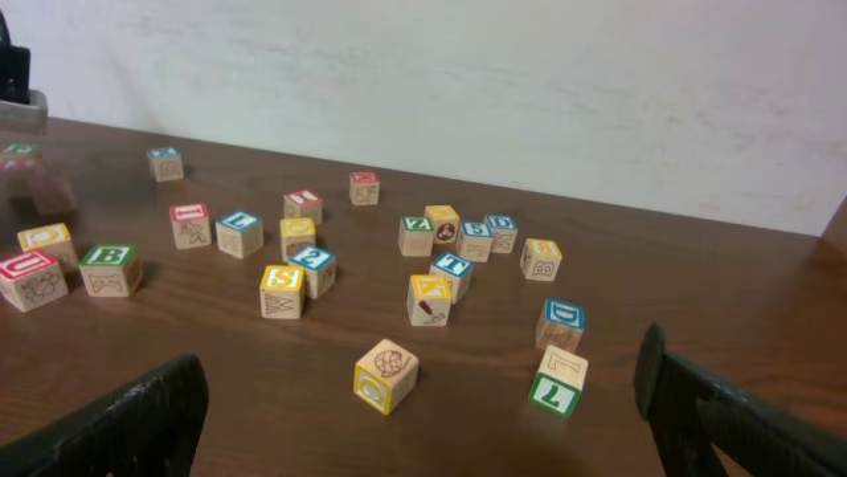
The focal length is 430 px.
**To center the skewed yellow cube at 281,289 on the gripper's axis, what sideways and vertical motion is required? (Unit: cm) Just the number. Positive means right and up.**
(-10.5, -9.9)

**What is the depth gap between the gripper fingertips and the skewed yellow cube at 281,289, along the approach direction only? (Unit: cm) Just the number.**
20.4

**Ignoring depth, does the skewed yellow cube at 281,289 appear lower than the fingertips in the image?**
no

